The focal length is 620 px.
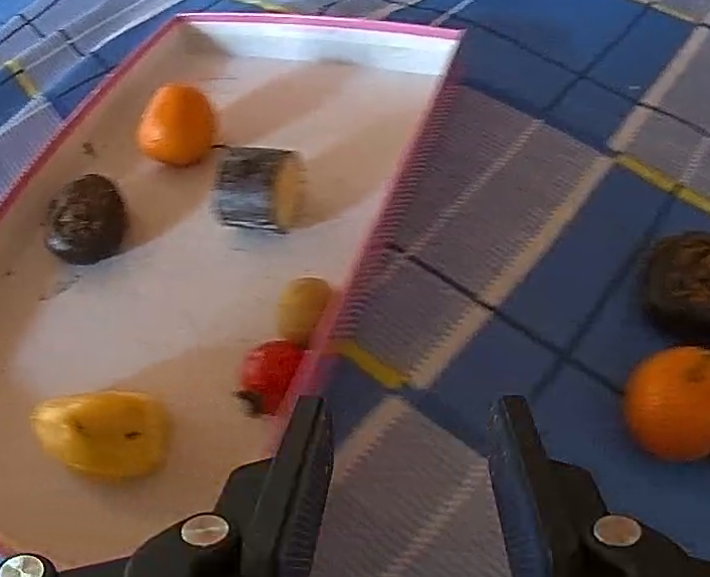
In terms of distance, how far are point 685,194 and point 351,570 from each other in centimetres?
21.8

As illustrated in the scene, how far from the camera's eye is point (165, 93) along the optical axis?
0.28 meters

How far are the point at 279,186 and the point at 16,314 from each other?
0.14m

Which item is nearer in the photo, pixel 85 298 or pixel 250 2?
pixel 85 298

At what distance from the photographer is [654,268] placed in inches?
8.61

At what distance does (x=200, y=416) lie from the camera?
22.3cm

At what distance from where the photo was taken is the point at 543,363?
22.2 cm

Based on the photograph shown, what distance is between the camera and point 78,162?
1.028 ft

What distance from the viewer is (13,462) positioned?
220mm

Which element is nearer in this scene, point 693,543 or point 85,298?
point 693,543

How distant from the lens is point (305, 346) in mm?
216

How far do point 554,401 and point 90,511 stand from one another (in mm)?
176

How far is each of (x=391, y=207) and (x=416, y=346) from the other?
55 millimetres

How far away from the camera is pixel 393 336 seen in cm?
23.6

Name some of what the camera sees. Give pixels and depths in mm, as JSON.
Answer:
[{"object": "pink-rimmed tray", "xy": [411, 148], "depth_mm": 248}, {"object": "dark round fruit", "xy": [697, 281], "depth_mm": 207}, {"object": "orange", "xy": [681, 401], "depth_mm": 173}]

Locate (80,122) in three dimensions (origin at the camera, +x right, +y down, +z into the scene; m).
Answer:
(-0.152, -0.088, 0.308)

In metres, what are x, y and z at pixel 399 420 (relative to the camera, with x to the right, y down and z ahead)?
(0.015, 0.047, 0.216)

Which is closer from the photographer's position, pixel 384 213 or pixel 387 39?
pixel 384 213
